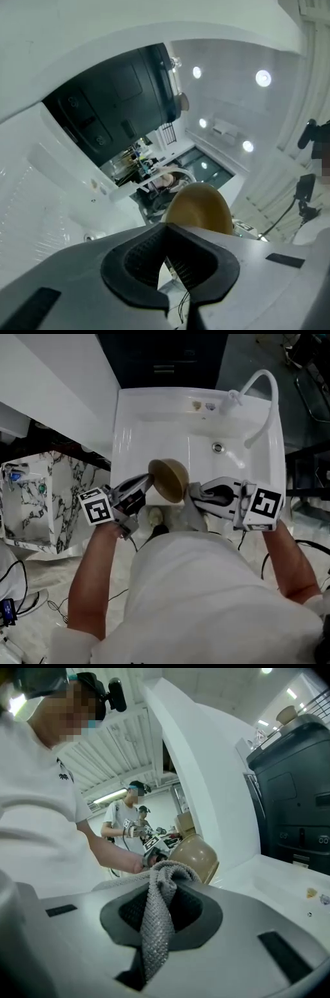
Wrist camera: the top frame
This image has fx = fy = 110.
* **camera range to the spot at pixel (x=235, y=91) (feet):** 10
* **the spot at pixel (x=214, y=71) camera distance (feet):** 11
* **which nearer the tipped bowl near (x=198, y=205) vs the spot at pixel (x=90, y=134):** tipped bowl near (x=198, y=205)
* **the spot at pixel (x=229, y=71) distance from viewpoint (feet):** 9
